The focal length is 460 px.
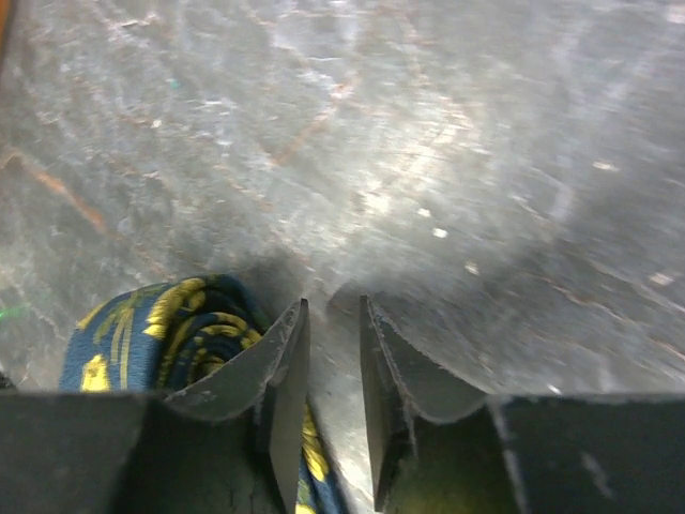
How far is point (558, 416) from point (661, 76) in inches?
3.99

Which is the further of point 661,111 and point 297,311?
point 297,311

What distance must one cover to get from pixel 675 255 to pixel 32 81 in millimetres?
264

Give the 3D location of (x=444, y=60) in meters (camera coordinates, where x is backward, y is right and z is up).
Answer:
(-0.124, 0.028, 0.053)

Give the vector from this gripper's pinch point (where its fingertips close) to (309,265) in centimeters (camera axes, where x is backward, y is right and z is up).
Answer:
(-1.2, -0.9, 1.4)

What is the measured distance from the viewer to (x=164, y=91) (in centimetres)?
17.7

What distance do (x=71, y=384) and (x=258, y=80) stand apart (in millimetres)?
117

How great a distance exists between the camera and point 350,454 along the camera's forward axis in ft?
0.56

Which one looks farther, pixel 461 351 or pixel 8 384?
pixel 8 384

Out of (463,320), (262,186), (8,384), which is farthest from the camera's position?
(8,384)

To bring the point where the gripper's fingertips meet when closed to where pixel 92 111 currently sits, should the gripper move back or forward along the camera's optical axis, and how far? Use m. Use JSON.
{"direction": "forward", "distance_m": 0.051}

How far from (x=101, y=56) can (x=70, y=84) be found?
2.6 centimetres

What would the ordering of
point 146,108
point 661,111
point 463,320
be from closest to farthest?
point 661,111, point 463,320, point 146,108

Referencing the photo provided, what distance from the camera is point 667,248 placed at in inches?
4.29

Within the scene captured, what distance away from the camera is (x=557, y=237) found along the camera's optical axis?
0.394 ft

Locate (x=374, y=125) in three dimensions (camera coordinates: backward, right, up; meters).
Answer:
(-0.138, 0.009, 0.039)

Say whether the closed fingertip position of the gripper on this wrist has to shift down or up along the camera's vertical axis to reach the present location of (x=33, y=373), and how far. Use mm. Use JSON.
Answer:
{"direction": "down", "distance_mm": 55}

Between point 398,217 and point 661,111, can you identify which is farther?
point 398,217

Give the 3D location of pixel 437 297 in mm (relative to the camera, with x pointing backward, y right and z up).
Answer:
(-141, 29, -12)

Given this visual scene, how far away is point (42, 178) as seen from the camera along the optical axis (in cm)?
23.2

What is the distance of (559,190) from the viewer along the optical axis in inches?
4.63

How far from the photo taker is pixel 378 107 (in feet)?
0.45

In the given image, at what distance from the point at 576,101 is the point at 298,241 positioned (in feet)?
0.31

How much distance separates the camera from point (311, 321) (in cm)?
16.6

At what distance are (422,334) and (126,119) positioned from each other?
0.485ft

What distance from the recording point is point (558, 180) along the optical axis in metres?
0.12

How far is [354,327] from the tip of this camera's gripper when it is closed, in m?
0.01
